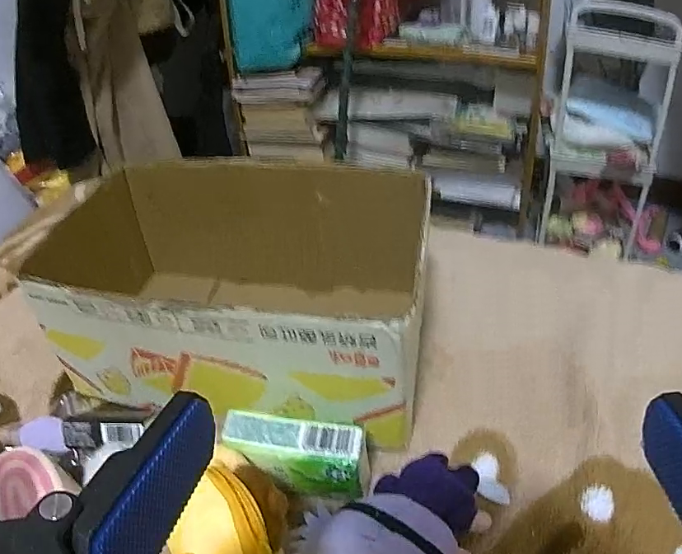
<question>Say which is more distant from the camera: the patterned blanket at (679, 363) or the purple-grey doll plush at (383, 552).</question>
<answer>The patterned blanket</answer>
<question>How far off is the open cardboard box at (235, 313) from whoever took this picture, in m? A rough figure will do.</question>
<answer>Roughly 0.24 m</answer>
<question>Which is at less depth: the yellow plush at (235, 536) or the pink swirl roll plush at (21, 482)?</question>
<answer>The yellow plush</answer>
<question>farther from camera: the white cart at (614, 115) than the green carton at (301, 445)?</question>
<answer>Yep</answer>
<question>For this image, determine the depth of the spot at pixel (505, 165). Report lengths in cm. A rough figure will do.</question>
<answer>Roughly 105 cm</answer>
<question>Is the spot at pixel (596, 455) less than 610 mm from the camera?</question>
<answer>Yep</answer>
